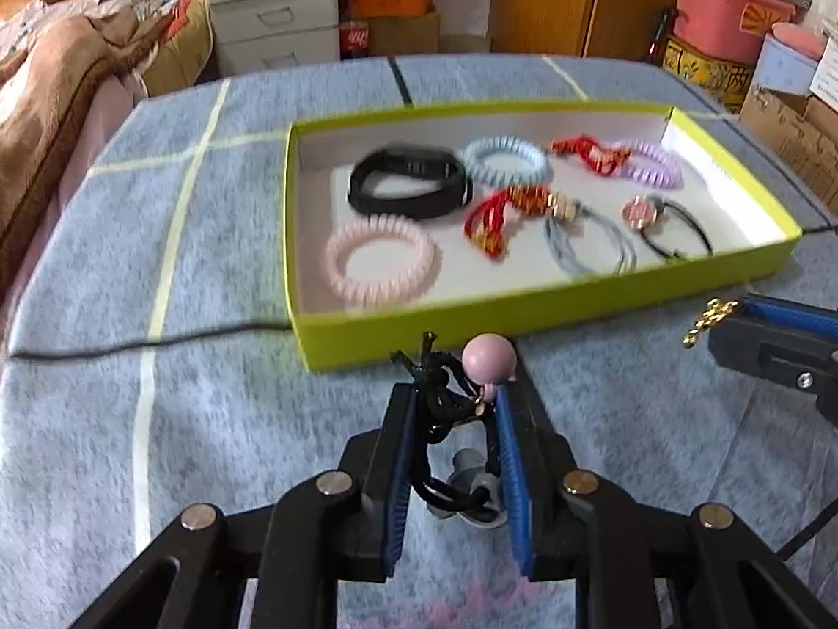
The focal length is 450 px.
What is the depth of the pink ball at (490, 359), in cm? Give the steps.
True span ≈ 1.5 cm
Edge pixels: (464, 372), (514, 348)
Apparent span = √((514 − 464)² + (372 − 348)²) = 55 px
Distance = focal length × true span / apparent span = 450 × 1.5 / 55 = 12.3 cm
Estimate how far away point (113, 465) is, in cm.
12.8
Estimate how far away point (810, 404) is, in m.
0.171
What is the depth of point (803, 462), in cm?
15.0
